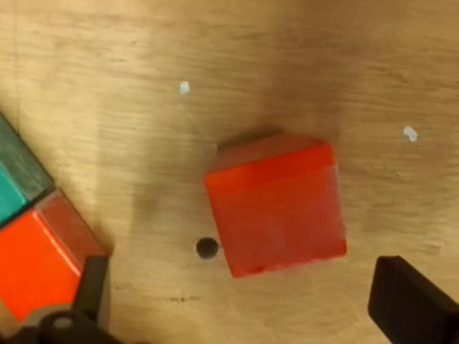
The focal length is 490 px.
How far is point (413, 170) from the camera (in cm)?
18.0
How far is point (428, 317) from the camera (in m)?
0.129
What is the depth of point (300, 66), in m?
0.173
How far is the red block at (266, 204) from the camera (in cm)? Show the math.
Real size ~ 3.9 cm
Endpoints: (214, 216), (336, 189)
Size in the image = sqrt((336 - 214)**2 + (216 - 189)**2) = 125 px
Distance from the camera = focal length * real size / size in the image = 490 * 3.9 / 125 = 15.3 cm
